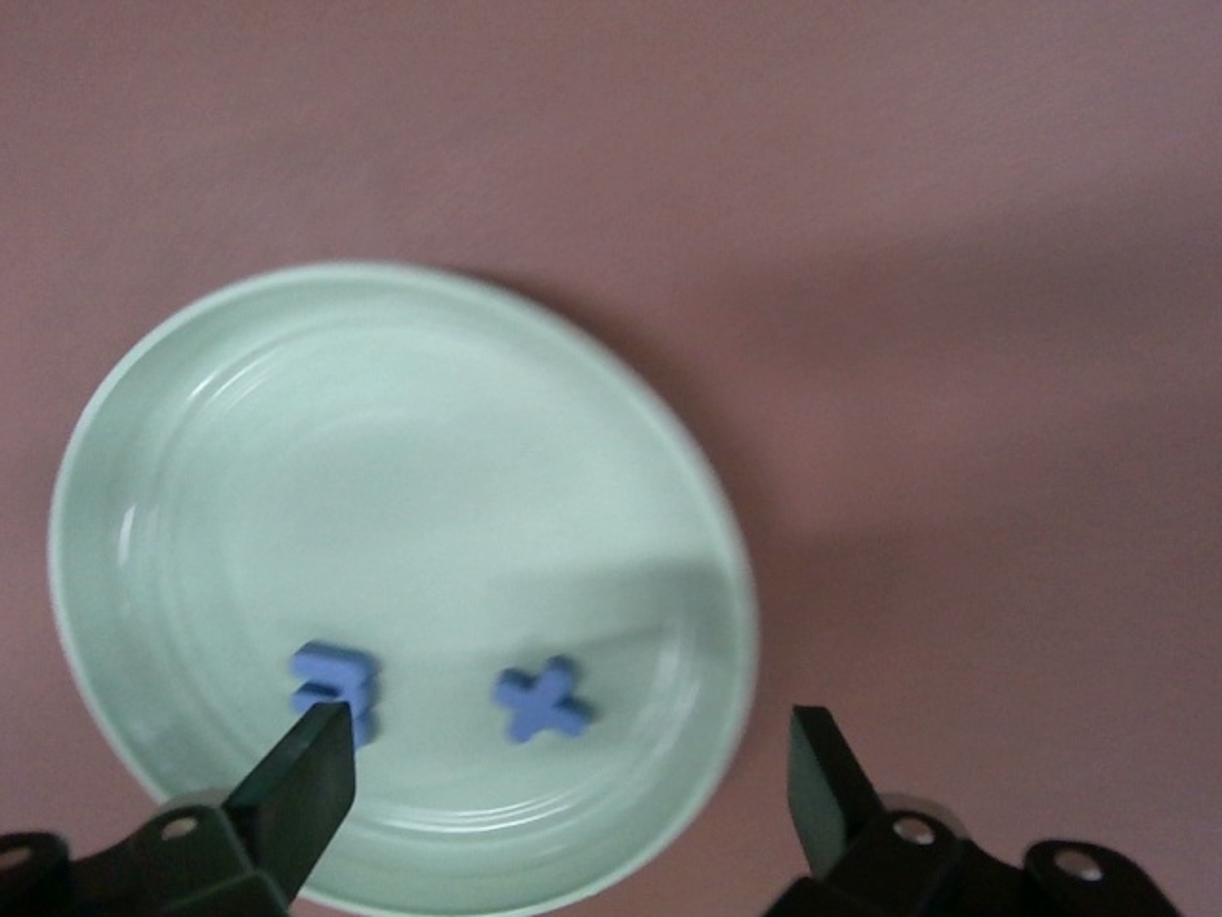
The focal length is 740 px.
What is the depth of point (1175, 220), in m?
0.183
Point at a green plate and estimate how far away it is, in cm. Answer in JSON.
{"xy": [384, 459], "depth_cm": 21.4}
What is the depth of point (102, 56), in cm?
19.8
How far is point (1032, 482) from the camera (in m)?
0.203
